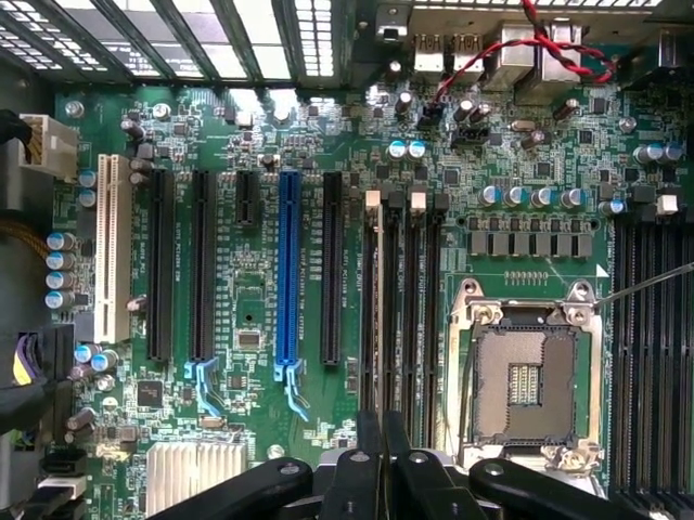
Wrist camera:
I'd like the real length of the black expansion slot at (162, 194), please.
8.8 centimetres

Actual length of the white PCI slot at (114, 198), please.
8.5 centimetres

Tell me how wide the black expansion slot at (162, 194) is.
1.2 centimetres

